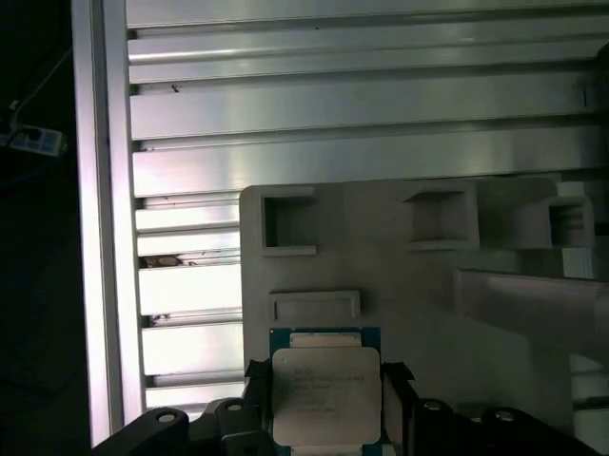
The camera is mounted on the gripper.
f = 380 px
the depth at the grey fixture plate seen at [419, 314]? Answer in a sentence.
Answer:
The grey fixture plate seen at [419, 314] is at a depth of 249 mm.
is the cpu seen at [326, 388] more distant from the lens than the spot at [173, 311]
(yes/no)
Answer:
No.
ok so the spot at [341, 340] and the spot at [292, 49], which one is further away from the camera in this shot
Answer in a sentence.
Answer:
Of the spot at [341, 340] and the spot at [292, 49], the camera is farther from the spot at [292, 49].
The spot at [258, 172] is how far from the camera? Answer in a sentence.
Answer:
The spot at [258, 172] sits 257 mm from the camera.
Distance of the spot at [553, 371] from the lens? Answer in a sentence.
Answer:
The spot at [553, 371] is at a depth of 251 mm.
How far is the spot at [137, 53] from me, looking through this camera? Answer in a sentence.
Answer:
From the viewpoint of this photo, the spot at [137, 53] is 259 mm away.
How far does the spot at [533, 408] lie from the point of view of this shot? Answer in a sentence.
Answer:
The spot at [533, 408] has a depth from the camera of 250 mm.
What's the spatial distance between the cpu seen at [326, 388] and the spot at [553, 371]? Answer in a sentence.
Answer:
The estimated distance from the spot at [553, 371] to the cpu seen at [326, 388] is 197 mm.
